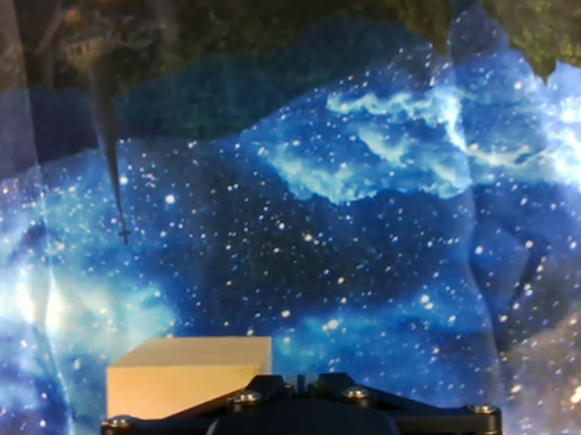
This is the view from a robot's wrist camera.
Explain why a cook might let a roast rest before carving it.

Resting helps the meat hold on to its juices so that less runs out when it is cut.

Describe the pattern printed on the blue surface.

White stars and glowing clouds

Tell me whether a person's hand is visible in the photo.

No, none is visible.

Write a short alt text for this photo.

A plain tan block sits near a black gripper on a sheet printed with a starry blue night sky.

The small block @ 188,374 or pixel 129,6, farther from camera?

pixel 129,6

